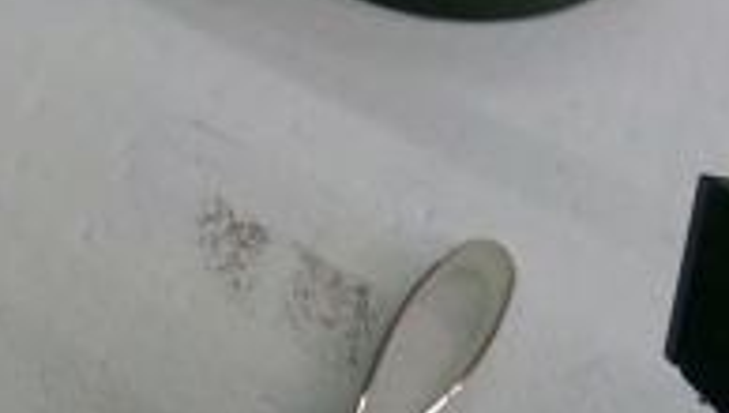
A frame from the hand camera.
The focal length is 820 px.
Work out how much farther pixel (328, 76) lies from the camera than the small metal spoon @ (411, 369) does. ~0.033 m
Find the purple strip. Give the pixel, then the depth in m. Not in frame
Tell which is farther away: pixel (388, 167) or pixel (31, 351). Pixel (388, 167)
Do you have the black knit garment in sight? No
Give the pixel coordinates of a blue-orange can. Not visible
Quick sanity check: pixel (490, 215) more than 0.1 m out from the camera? Yes
